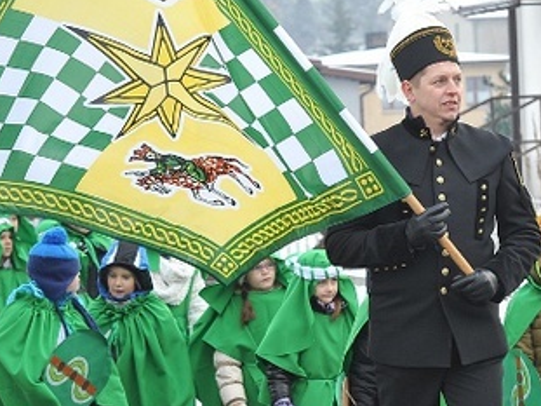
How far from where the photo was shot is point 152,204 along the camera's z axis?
7327 mm

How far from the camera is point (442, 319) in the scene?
743 centimetres

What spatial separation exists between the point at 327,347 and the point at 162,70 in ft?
9.95

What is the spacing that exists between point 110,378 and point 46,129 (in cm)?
296

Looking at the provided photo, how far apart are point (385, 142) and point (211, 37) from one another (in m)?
0.80

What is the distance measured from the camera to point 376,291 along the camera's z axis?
25.0 feet

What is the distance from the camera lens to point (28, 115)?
7318mm

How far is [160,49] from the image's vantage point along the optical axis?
7286 mm

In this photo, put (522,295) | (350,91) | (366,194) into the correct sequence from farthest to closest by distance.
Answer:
(350,91) > (522,295) > (366,194)

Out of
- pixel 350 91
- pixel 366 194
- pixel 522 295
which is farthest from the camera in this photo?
pixel 350 91

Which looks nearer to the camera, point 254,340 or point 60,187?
point 60,187

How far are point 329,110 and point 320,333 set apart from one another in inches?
118

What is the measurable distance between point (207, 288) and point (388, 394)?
3.42 meters

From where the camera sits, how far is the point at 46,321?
390 inches

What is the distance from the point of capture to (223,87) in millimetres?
7277

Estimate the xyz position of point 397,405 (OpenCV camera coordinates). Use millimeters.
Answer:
(448, 713, 7591)

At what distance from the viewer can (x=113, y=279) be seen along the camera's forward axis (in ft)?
35.1

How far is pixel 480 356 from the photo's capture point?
7.43m

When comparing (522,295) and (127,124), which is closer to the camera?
(127,124)

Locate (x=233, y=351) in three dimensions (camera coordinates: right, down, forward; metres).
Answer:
(-0.18, 0.72, 10.46)

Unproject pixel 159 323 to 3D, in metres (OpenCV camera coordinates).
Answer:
(-0.55, 0.60, 10.71)

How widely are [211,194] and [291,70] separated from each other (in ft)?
1.64
